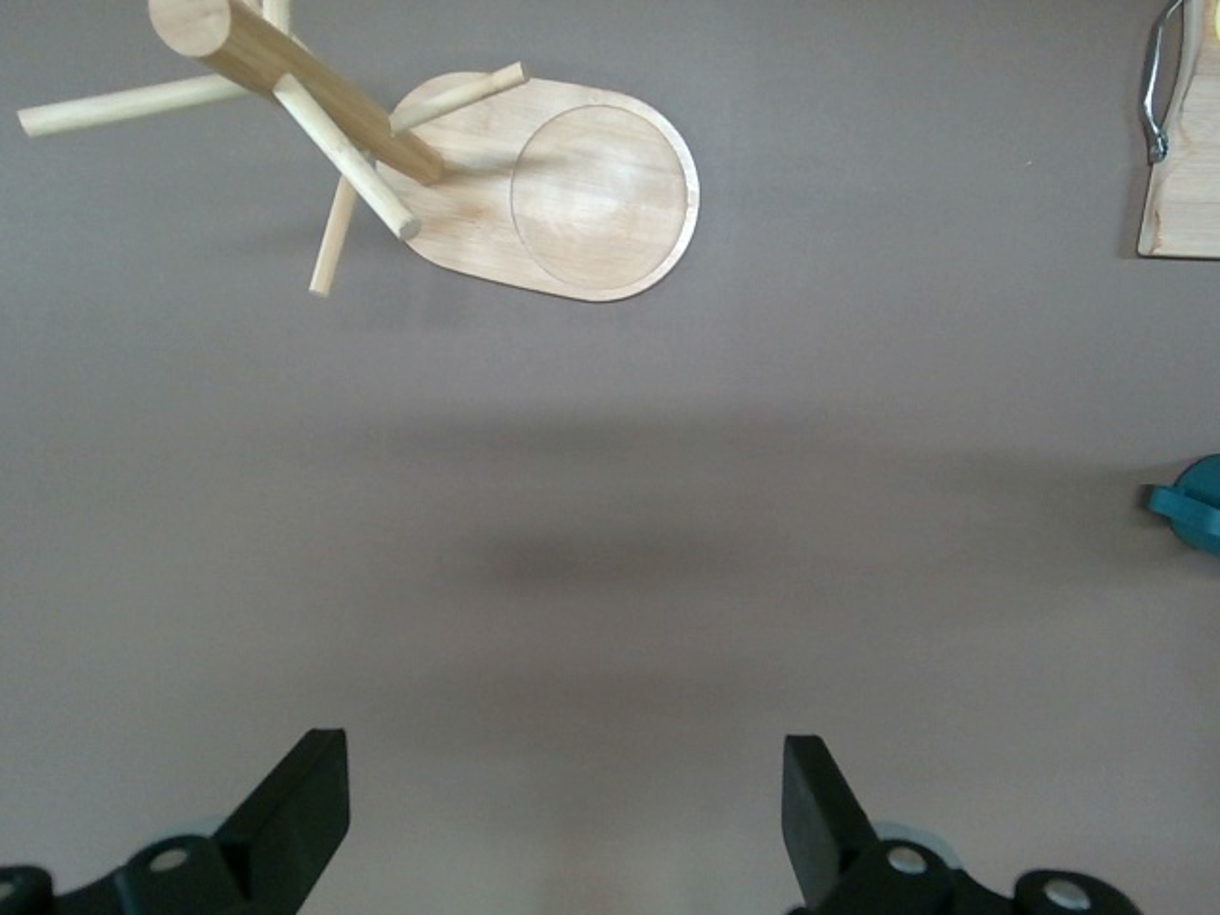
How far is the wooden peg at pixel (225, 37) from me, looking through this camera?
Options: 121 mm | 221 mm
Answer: 221 mm
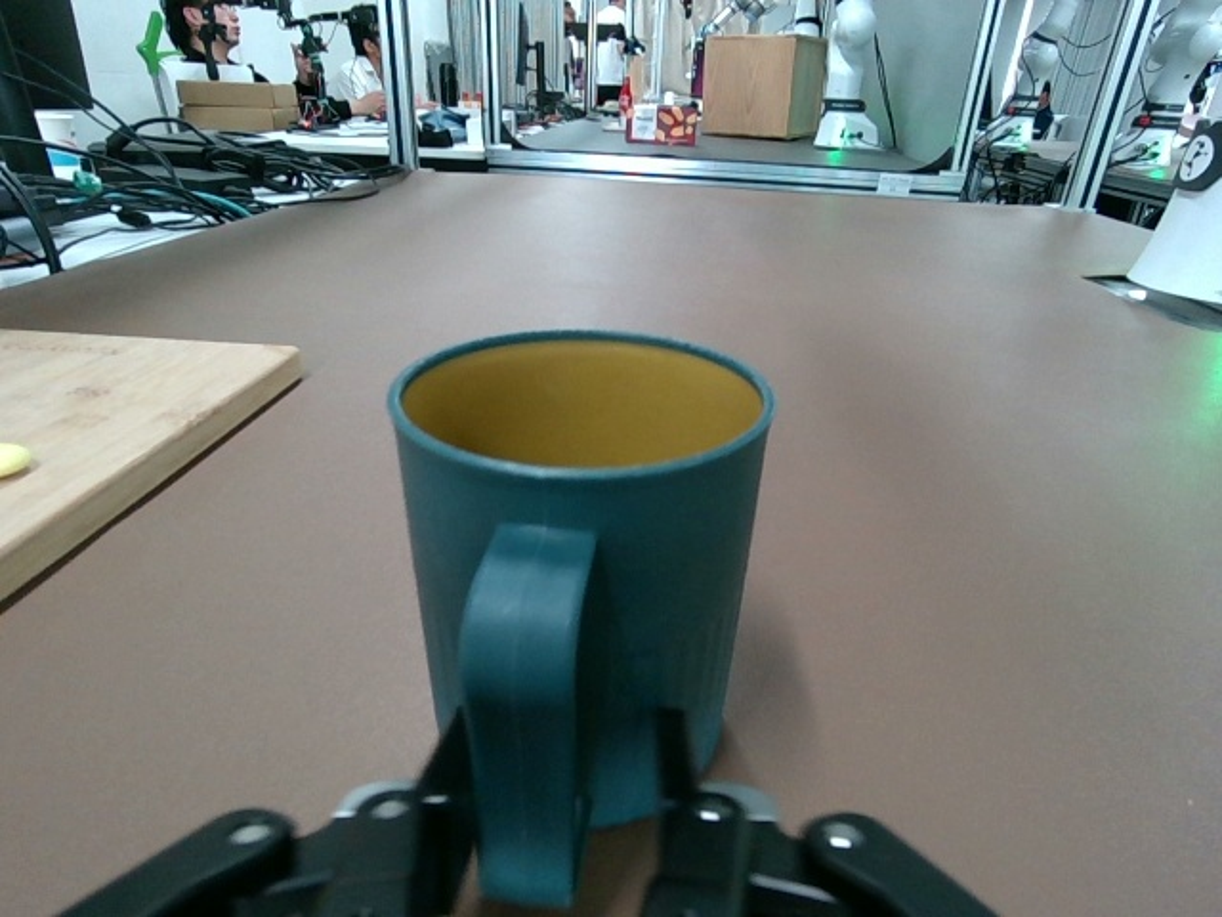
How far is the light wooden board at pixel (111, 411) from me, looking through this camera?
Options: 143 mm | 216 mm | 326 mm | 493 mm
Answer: 326 mm
